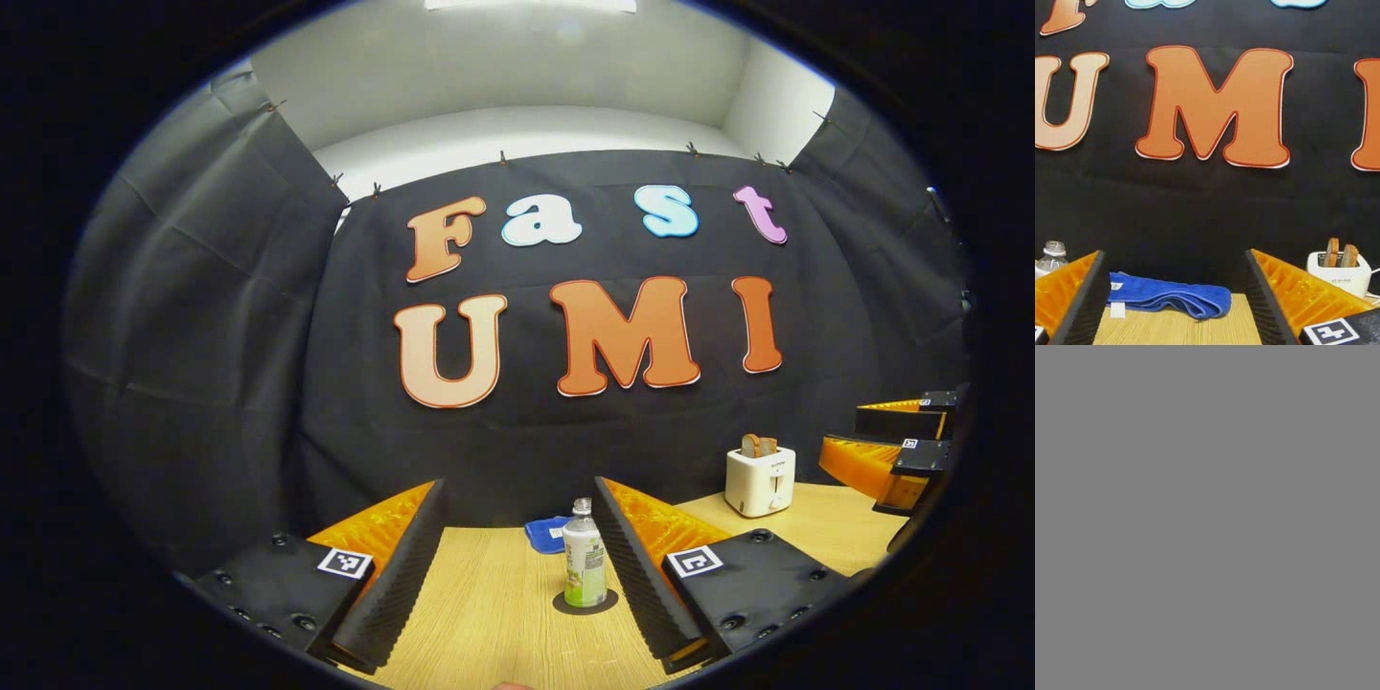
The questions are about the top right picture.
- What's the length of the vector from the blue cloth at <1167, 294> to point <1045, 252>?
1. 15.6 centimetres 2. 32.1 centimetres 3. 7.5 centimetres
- 2
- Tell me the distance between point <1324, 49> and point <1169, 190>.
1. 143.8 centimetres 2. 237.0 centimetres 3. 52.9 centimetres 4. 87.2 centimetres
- 3
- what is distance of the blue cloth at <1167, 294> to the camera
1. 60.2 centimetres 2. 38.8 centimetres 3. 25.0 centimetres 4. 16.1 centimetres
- 1
